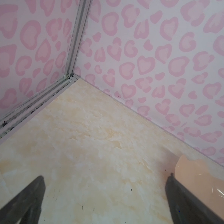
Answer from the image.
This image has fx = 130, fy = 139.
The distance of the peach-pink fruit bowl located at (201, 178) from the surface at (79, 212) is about four hundred thirty-one millimetres.
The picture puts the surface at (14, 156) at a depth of two hundred seventy-three millimetres.
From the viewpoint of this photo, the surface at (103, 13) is four hundred sixty-nine millimetres away.
